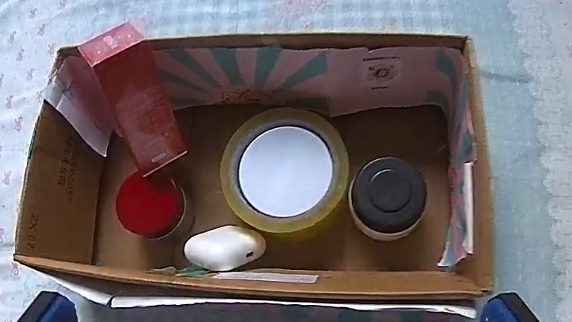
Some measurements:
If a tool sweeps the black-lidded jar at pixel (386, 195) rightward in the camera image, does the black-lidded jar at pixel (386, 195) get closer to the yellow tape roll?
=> No
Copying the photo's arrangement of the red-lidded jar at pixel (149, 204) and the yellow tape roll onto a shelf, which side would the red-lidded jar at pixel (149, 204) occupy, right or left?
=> Left
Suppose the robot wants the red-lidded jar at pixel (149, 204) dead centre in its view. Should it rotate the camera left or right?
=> Left
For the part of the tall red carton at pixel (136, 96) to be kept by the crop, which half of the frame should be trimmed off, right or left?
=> Right
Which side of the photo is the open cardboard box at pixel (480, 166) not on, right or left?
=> Left
